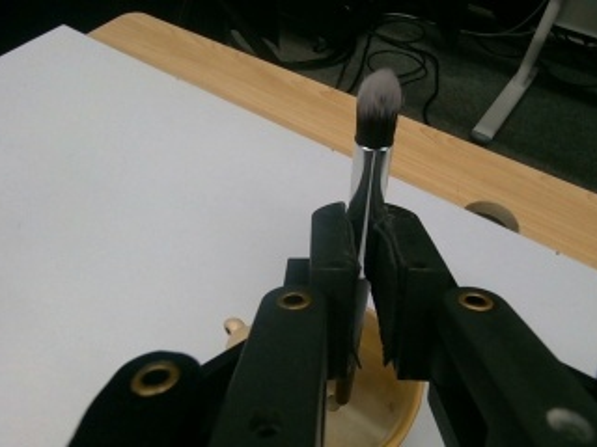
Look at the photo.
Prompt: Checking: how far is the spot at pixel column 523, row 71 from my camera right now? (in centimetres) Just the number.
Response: 140.5

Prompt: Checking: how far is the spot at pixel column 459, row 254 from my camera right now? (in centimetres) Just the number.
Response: 29.5

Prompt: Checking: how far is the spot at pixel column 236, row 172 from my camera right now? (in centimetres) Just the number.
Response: 35.8

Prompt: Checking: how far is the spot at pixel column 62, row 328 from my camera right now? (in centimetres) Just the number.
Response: 28.3

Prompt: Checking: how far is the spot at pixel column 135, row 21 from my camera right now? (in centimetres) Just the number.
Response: 55.5

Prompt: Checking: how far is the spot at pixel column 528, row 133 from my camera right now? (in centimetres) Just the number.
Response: 133.8

